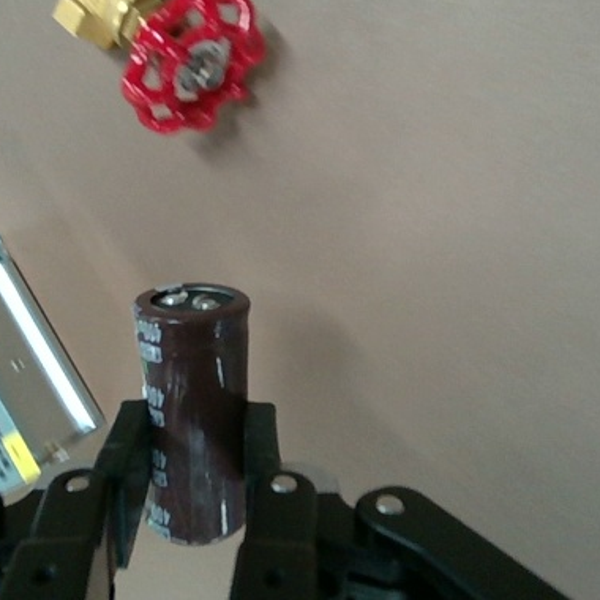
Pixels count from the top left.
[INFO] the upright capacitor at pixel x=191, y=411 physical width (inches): 1.0
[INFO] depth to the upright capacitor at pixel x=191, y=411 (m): 0.150
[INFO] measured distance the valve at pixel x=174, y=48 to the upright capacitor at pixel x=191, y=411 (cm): 10.1
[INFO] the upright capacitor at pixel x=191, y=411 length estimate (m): 0.066
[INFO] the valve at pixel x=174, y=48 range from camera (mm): 177
